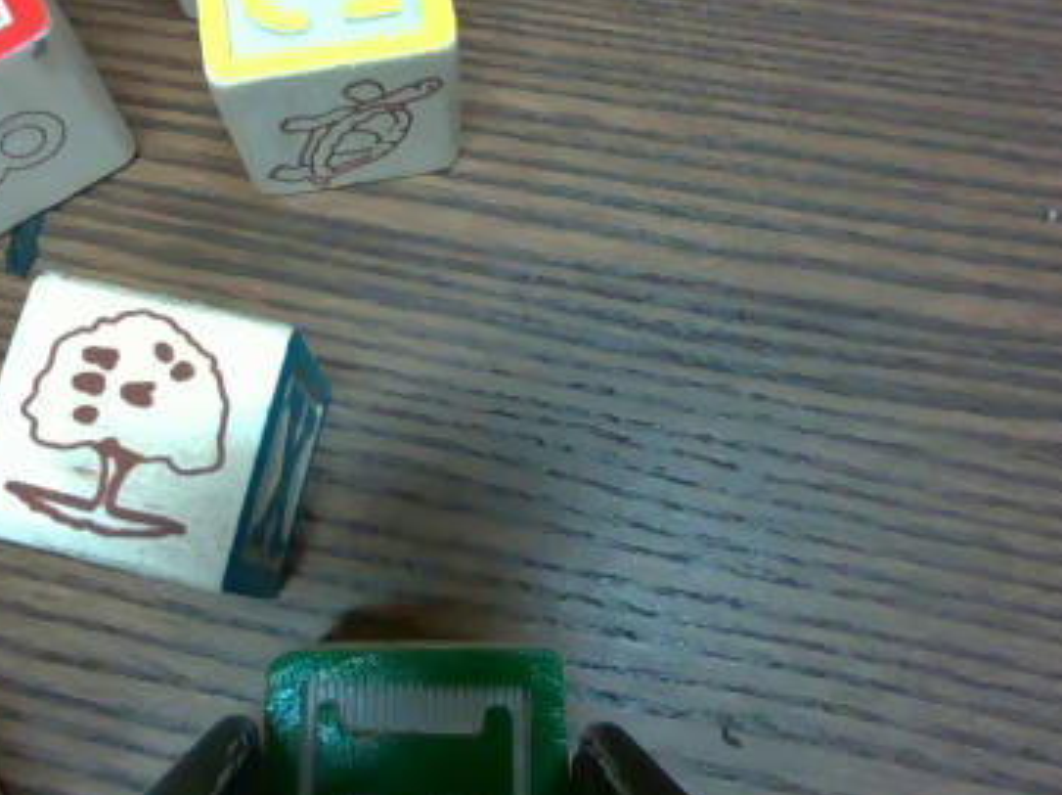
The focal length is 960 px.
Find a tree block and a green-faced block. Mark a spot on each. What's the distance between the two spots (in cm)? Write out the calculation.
Tree block: at (136, 435), depth ≈ 10.0 cm
Green-faced block: at (412, 778), depth ≈ 8.9 cm
Offset across the image ≈ 4.3 cm
Depth offset = 10.0 - 8.9 = 1.1 cm
Distance = sqrt(offset across the image^2 + depth offset^2) = sqrt(4.3^2 + 1.1^2) = 4.4 cm
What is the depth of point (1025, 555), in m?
0.123
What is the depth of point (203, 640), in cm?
12.5
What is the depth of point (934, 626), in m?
0.122
